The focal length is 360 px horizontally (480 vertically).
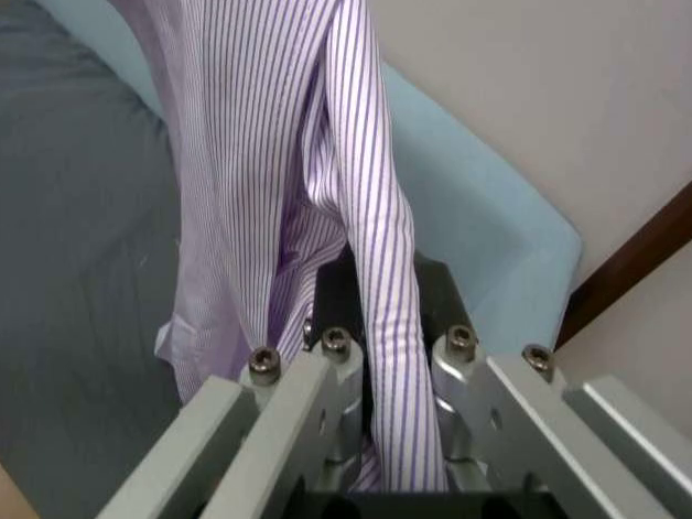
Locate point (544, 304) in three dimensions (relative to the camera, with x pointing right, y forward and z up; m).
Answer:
(0.345, 0.624, -0.059)

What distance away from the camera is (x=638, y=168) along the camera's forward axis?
587 mm

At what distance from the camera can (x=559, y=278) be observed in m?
0.65

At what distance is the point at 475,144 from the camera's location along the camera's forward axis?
71.0cm

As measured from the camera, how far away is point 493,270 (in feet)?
2.28

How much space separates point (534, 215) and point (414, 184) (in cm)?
22.9

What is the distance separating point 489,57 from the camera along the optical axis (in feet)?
2.09

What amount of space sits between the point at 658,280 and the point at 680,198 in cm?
11.1

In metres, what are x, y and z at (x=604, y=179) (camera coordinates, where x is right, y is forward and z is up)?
(0.444, 0.618, 0.104)

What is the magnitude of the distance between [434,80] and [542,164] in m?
0.23

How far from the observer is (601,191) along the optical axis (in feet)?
2.06

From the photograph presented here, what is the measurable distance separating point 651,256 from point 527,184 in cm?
21.7

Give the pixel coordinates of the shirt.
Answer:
(374, 226)

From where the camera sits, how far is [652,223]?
604mm

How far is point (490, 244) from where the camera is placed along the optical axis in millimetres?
684
